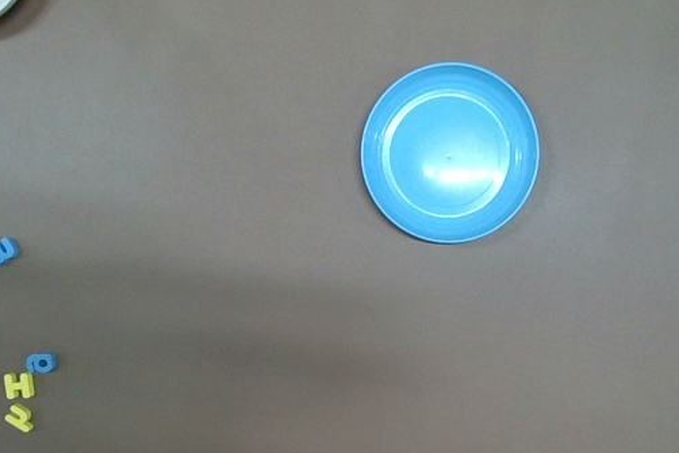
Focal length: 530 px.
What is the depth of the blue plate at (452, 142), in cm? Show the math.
Actual size ≈ 19.7 cm
Opposite edges: (386, 216), (513, 90)
Size in pixels = √((513 - 386)² + (216 - 90)²) = 179 px
Depth = focal length × actual size / size in pixels = 530 × 19.7 / 179 = 58.3 cm
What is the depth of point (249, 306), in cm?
62.7
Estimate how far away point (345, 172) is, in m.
0.608
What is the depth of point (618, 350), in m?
0.614
